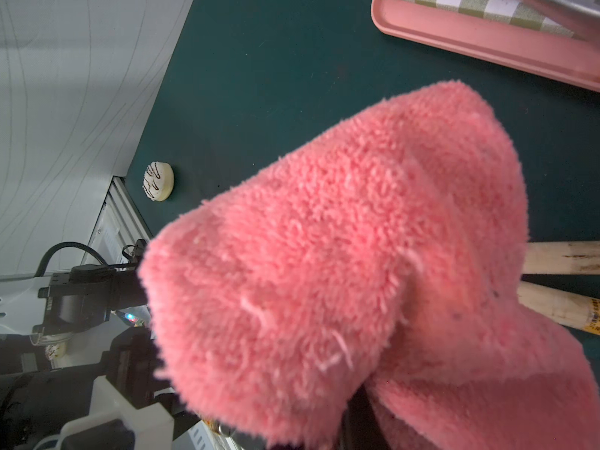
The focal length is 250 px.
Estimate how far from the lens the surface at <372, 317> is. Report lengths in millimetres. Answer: roughly 53 millimetres
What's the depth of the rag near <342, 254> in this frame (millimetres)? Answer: roughly 53 millimetres
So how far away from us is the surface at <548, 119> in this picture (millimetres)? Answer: roughly 195 millimetres
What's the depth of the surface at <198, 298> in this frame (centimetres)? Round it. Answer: roughly 5 centimetres
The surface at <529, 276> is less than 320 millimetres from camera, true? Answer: yes
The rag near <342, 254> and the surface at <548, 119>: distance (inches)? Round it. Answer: roughly 10 inches
